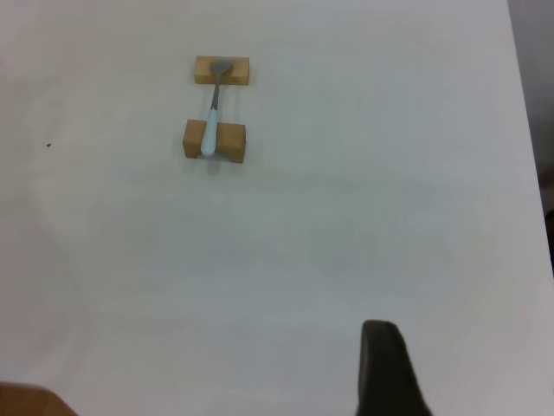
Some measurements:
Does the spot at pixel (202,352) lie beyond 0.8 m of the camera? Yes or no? No.
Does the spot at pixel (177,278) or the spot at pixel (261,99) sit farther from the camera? That would be the spot at pixel (261,99).
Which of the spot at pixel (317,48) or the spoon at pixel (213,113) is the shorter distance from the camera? The spoon at pixel (213,113), it seems.
